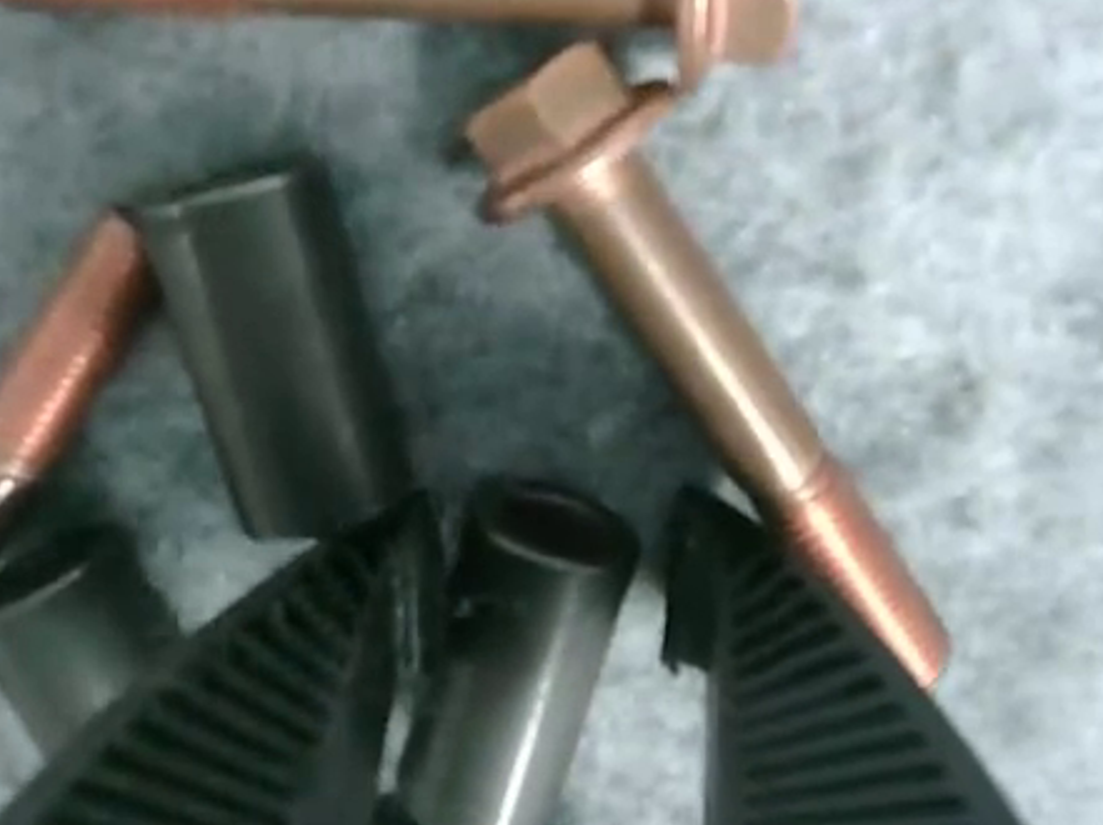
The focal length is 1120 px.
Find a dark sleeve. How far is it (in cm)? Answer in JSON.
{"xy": [521, 683], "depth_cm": 12.3}
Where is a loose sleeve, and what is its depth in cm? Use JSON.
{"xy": [268, 351], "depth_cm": 11.8}
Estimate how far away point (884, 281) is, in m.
0.12
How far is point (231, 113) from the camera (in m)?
0.12
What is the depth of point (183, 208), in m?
0.11
